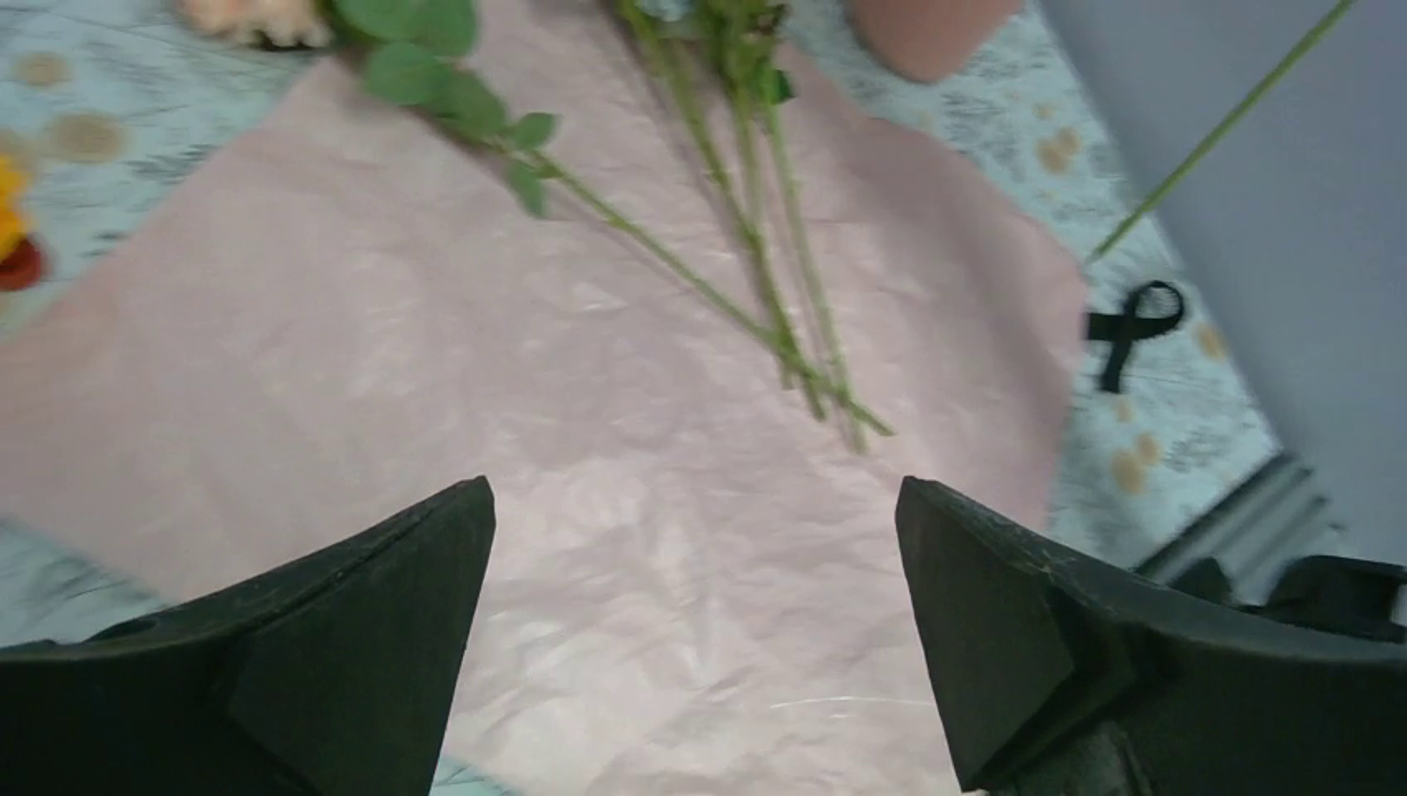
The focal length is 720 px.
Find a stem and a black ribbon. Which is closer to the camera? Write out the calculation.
Stem: at (540, 158), depth ≈ 40.3 cm
Black ribbon: at (1115, 330), depth ≈ 62.7 cm
Comparison: 40.3 < 62.7
Closer to the camera: stem
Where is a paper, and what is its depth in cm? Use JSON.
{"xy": [349, 340], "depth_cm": 35.7}
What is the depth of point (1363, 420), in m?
0.654
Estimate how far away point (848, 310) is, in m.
0.499
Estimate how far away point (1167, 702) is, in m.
0.063
